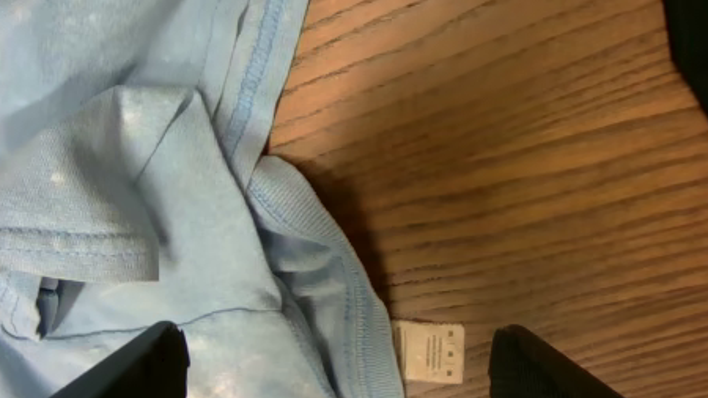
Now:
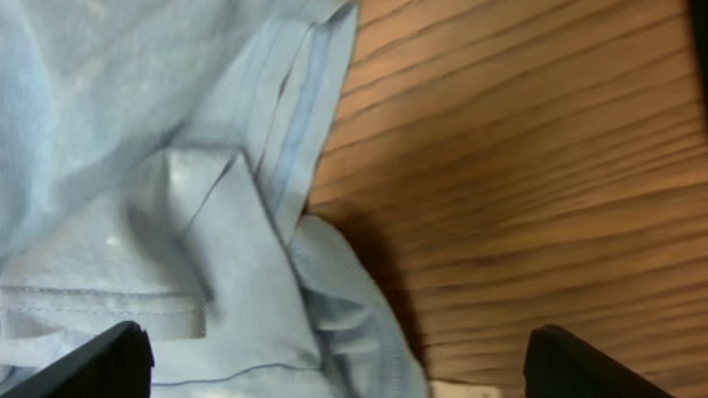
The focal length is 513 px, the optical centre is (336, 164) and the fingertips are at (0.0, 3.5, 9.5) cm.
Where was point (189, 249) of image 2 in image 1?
[144, 191]
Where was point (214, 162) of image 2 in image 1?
[169, 101]
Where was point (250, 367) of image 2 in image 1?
[211, 311]
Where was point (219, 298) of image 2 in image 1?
[174, 240]
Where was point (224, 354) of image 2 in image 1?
[182, 298]
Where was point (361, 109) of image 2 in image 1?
[322, 44]
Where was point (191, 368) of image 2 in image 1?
[148, 313]
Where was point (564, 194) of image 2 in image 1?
[529, 127]
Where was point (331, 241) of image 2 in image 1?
[291, 182]
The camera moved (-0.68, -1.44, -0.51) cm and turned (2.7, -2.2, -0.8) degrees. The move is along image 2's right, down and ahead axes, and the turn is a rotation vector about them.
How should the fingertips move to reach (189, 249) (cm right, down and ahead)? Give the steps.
In image 1: (144, 191)
Lens distortion: small
Without the rotation = (144, 191) rotated by (-2.7, 2.2, 0.8) degrees = (165, 212)
Shift in y = 212 - 249 = -37 px
Pixels from centre = 212 - 164 = 48 px
Depth = (focal length * move down - pixels from centre * move ahead) / shift = (513 * (-1.44) - 48 * (-0.51)) / (-37) = (-738.72 - (-24.48)) / (-37) = -714.24 / (-37) = 19.3 cm
Right of the camera = (x - centre x) * depth / focal length = (189 - 336) * 19.3 / 513 = -5.5 cm
Down from the camera = (y - centre y) * depth / focal length = (249 - 164) * 19.3 / 513 = 3.2 cm
From the fingertips = (right, down, depth) - fingertips = (-5.5, 3.2, 19.3) - (0.0, 3.5, 9.5) = (-5.5, -0.3, 9.8) cm
Between the fingers? no
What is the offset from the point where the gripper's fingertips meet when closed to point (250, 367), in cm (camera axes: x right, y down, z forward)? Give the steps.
In image 1: (211, 311)
Lens distortion: small
Without the rotation = (211, 311) rotated by (-2.7, 2.2, 0.8) degrees = (228, 334)
Shift in y = 334 - 367 = -33 px
Pixels from centre = 334 - 164 = 170 px
Depth = (focal length * move down - pixels from centre * move ahead) / shift = (513 * (-1.44) - 170 * (-0.51)) / (-33) = (-738.72 - (-86.7)) / (-33) = -652.02 / (-33) = 19.8 cm
Right of the camera = (x - centre x) * depth / focal length = (250 - 336) * 19.8 / 513 = -3.3 cm
Down from the camera = (y - centre y) * depth / focal length = (367 - 164) * 19.8 / 513 = 7.8 cm
From the fingertips = (right, down, depth) - fingertips = (-3.3, 7.8, 19.8) - (0.0, 3.5, 9.5) = (-3.3, 4.3, 10.3) cm
Between the fingers? no
